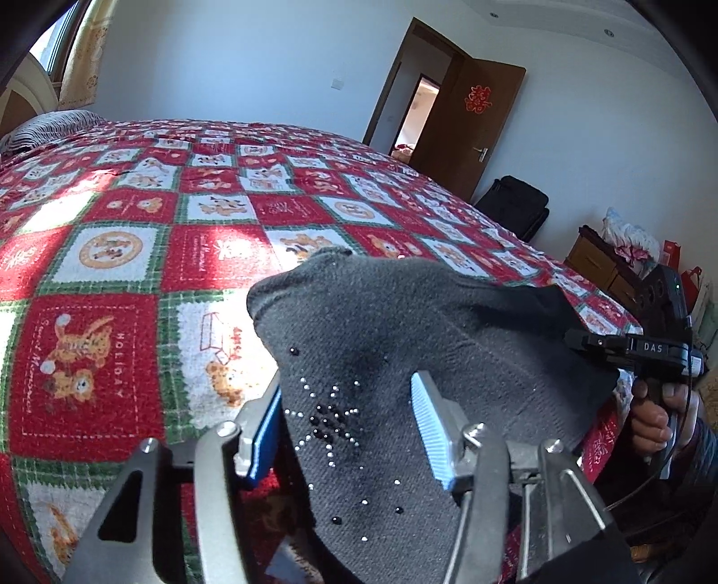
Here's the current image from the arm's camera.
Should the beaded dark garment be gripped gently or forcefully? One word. Gently
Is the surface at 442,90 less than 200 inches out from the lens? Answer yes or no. yes
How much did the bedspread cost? Can't tell from the photo.
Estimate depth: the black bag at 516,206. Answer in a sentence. Measured from the camera, the black bag at 516,206 is 73.7 inches away.
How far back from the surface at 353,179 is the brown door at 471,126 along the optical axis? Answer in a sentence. The front-to-back separation from the surface at 353,179 back to the brown door at 471,126 is 62.1 inches.
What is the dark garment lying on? The dark garment is lying on the bed.
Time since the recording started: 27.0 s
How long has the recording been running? 27.0 s
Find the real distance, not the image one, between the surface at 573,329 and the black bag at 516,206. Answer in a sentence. The black bag at 516,206 lies at a distance from the surface at 573,329 of about 87.3 inches.
